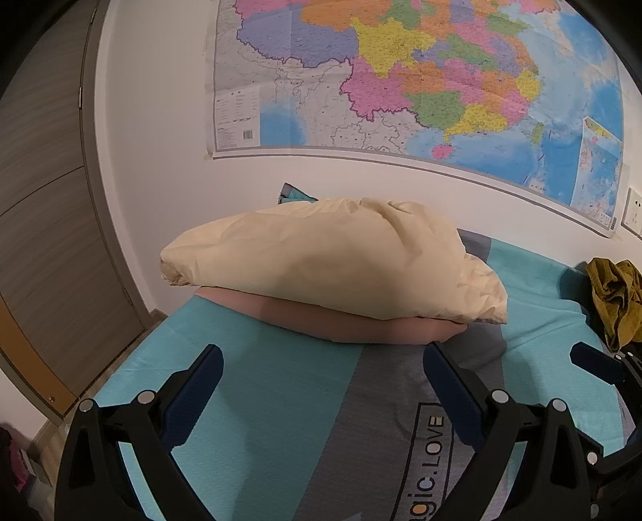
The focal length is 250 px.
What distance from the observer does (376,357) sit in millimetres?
218

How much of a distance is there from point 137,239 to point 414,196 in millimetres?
1035

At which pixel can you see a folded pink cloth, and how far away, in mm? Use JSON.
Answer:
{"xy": [353, 327], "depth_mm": 230}

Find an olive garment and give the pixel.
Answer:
[614, 299]

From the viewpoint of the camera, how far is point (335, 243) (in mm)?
239

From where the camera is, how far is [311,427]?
16.1cm

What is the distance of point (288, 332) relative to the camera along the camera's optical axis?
24.9cm

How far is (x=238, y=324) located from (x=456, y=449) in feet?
0.79

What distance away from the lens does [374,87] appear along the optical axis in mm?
319

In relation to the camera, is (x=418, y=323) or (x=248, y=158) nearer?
(x=418, y=323)

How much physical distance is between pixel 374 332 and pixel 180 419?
18.9 centimetres

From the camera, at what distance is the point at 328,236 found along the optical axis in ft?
0.81

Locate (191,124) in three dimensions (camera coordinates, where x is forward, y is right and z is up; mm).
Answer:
(464, -321, 366)

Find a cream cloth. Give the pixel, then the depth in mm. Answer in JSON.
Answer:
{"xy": [321, 261], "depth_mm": 236}

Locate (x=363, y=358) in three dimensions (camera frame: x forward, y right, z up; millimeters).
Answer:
(218, 38, -79)

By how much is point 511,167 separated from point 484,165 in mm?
56

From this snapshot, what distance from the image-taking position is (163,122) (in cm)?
47.9

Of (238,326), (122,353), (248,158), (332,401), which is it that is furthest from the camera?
(122,353)

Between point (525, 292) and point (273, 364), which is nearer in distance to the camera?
point (273, 364)

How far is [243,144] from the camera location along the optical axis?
0.46 m
